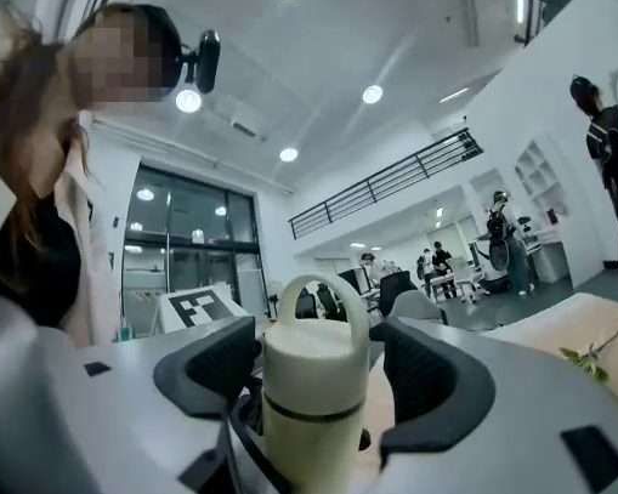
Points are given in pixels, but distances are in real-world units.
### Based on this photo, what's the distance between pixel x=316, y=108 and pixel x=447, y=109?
4.47 metres

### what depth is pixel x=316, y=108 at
4.25 metres

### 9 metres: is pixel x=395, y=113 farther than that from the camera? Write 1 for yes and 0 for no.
0

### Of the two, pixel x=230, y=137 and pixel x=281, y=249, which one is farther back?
pixel x=281, y=249

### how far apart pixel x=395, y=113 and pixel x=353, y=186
2.70 metres

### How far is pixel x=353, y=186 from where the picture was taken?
5.09 metres

